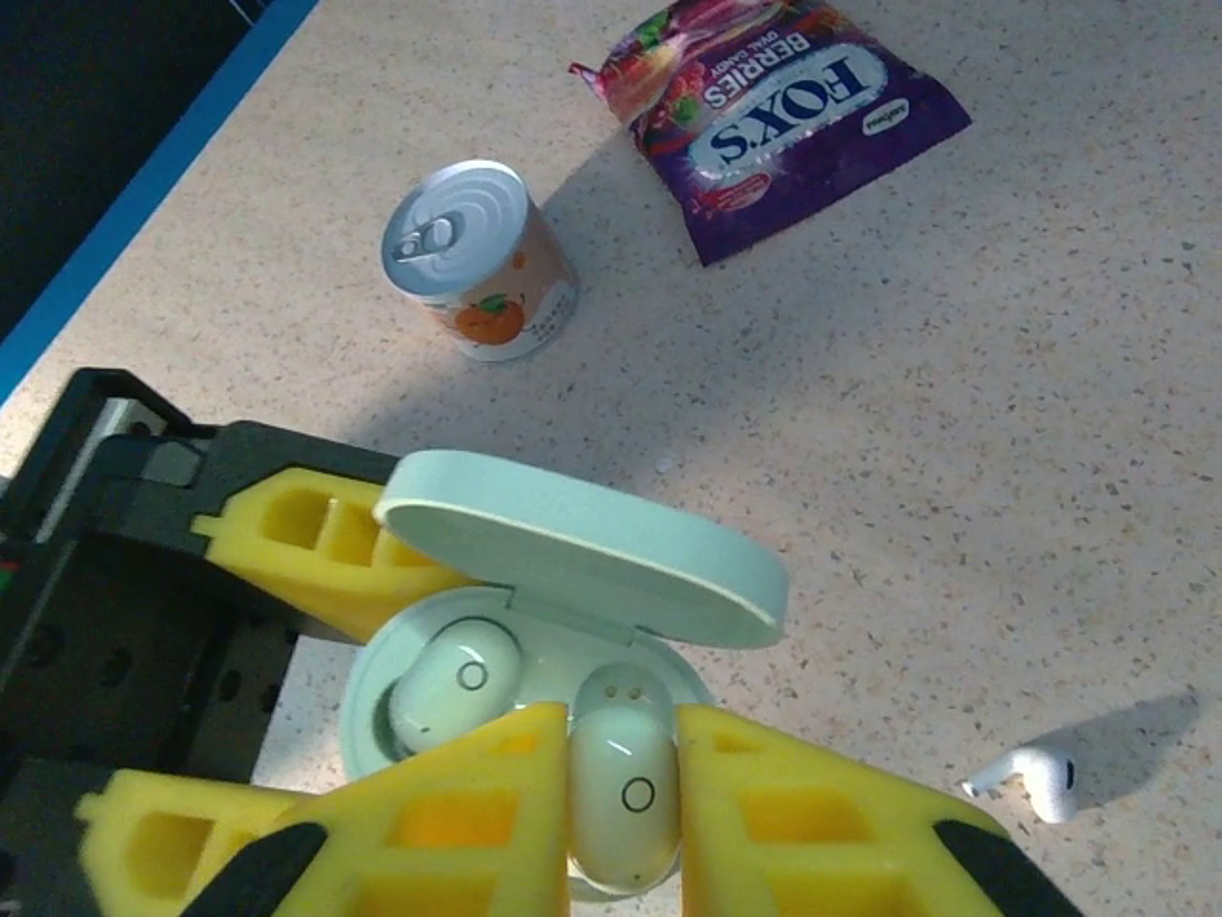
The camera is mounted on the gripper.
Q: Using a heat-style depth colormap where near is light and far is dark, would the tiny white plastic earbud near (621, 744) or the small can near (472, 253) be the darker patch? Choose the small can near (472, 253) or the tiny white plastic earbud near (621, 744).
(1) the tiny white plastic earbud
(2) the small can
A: (2)
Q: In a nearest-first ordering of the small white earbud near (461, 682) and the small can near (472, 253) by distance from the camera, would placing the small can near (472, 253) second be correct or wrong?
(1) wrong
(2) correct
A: (2)
